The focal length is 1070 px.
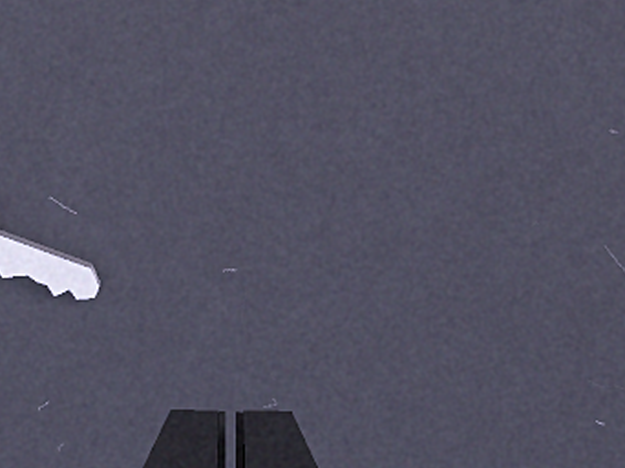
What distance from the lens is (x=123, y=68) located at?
0.190m

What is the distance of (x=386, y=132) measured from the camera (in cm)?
20.2

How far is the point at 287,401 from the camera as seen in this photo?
227mm

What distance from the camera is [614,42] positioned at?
0.653 feet

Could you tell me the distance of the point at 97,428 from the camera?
22.5 cm

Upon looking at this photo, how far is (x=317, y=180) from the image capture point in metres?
0.204

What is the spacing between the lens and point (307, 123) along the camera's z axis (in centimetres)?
19.9
